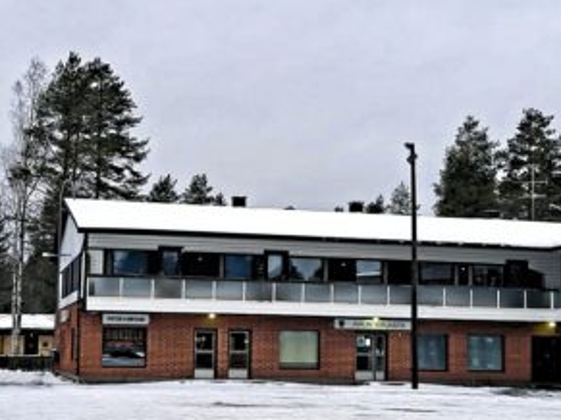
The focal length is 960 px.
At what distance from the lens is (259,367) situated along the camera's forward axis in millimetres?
40257

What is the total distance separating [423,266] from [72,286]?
16249 mm

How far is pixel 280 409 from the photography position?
23.0 metres

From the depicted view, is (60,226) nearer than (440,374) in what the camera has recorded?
No

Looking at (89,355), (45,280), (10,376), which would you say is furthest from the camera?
(45,280)

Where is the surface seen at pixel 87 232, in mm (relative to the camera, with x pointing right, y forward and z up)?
(-7755, 38393, -912)

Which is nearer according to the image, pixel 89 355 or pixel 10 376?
pixel 89 355

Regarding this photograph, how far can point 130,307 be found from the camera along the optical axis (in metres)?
38.3

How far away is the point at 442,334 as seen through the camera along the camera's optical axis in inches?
1686

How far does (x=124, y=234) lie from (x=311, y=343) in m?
9.30

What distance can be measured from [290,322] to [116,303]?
296 inches

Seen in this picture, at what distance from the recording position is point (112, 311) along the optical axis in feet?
125

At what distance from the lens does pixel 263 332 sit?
40472 millimetres

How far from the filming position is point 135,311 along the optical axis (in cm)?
3836

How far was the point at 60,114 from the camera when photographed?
188 feet

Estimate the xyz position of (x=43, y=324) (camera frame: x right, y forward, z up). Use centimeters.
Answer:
(-1675, 6700, -812)

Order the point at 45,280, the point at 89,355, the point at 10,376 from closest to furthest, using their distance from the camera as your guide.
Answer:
1. the point at 89,355
2. the point at 10,376
3. the point at 45,280

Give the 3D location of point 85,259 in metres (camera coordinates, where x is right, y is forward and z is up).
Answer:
(-8.02, 39.23, -2.04)

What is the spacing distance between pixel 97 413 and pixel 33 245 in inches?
2040

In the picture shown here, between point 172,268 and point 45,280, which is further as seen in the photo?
point 45,280

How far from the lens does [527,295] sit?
42749 millimetres

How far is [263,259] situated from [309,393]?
11.6m

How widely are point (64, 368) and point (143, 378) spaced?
295 inches
